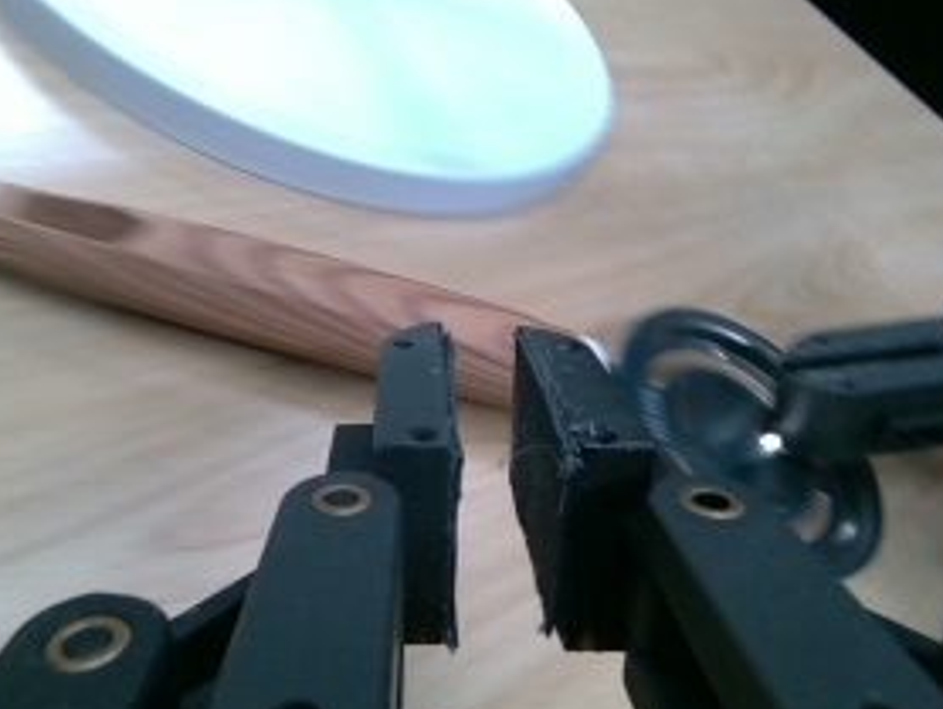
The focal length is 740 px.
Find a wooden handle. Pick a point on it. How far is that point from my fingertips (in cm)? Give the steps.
Where the fingertips would meet: pixel (473, 389), depth ~ 11.2 cm
Wooden handle: pixel (293, 300), depth ~ 13.6 cm
Forward = object depth - fingertip depth = 13.6 - 11.2 = 2.4 cm
Right of the fingertips ~ -3.1 cm
Down from the fingertips ~ -1.6 cm
Straight-line distance = sqrt(forward**2 + right**2 + down**2) = sqrt(2.4**2 + (-3.1)**2 + (-1.6)**2) = 4.2 cm
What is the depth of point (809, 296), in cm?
25.4
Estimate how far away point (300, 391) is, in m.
0.144
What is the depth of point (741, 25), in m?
0.408
